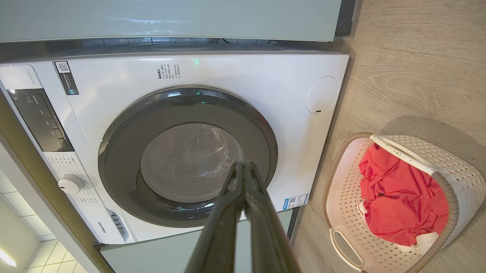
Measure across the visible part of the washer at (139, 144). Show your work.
Physical size ≈ 80.6 cm
Edge pixels: (37, 149), (326, 135)
Size in pixels = √((326 - 37)² + (149 - 135)²) = 289 px
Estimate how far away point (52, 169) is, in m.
0.458
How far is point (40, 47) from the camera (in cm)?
37.4
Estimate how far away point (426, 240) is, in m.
0.336
